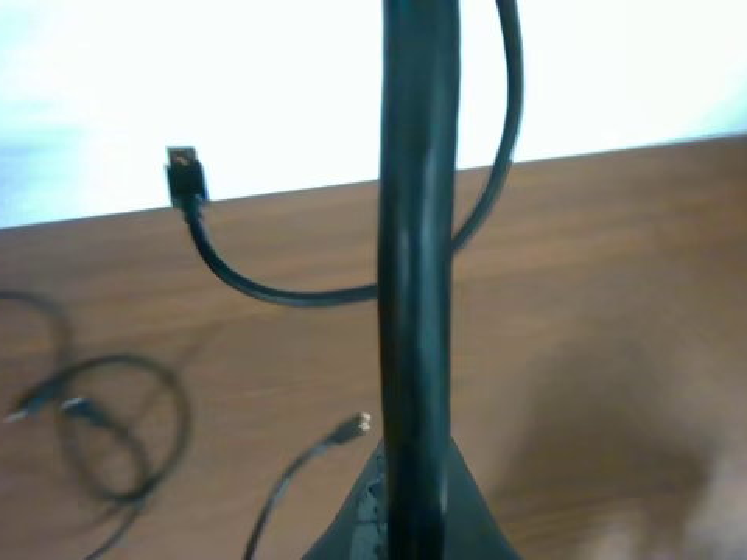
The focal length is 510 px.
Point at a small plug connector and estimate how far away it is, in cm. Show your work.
Pixel: (355, 427)
Edges: (330, 443), (369, 418)
Size in pixels = √((369 − 330)² + (443 − 418)²) = 46 px
Real size ≈ 4.5 cm
Depth = focal length × real size ÷ size in pixels = 510 × 4.5 ÷ 46 = 49.9 cm
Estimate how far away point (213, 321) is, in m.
0.532
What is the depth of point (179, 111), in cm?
45.7
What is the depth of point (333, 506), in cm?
47.1
